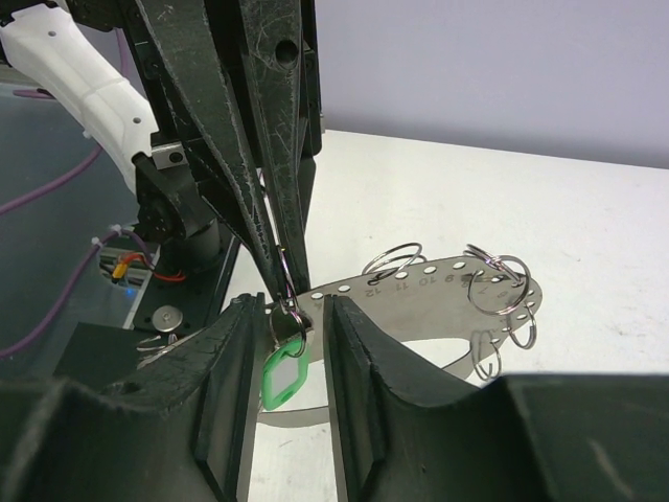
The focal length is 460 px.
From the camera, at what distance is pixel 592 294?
1.712 feet

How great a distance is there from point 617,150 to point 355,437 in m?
0.751

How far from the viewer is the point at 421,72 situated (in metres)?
0.616

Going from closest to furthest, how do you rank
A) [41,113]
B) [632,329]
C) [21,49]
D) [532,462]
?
[532,462] → [21,49] → [632,329] → [41,113]

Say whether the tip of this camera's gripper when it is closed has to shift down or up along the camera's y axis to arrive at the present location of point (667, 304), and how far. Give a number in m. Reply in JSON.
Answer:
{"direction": "down", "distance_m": 0.041}

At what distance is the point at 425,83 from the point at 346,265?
0.291 meters

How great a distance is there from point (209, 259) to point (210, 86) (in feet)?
1.126

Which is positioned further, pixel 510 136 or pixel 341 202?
pixel 510 136

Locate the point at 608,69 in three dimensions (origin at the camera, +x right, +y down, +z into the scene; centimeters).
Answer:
(34.7, -23.0, 59.5)

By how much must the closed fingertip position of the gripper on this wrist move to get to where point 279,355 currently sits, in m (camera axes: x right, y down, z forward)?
(-0.004, 0.016, 0.000)

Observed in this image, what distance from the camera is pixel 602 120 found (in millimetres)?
652

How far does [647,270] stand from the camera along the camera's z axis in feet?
1.814

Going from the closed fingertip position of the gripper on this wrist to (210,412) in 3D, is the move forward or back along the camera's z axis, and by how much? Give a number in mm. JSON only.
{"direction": "back", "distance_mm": 78}

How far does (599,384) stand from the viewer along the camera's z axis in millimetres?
36

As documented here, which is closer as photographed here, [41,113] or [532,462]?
[532,462]

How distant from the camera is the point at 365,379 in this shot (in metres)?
0.081

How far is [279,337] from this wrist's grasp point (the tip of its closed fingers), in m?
0.011

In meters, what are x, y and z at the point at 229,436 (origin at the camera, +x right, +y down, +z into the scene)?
(-0.021, 0.037, 0.088)

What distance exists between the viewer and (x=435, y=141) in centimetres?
69.9

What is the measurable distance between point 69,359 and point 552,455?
0.466m

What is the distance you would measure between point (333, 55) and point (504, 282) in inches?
20.73

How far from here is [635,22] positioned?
0.549 meters

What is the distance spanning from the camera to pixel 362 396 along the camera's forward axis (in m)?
0.077

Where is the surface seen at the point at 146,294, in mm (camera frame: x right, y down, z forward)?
(-194, 45, 455)

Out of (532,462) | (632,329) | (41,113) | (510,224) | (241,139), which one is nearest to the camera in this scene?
(532,462)

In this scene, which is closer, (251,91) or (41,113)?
(251,91)

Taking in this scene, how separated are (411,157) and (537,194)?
174 millimetres
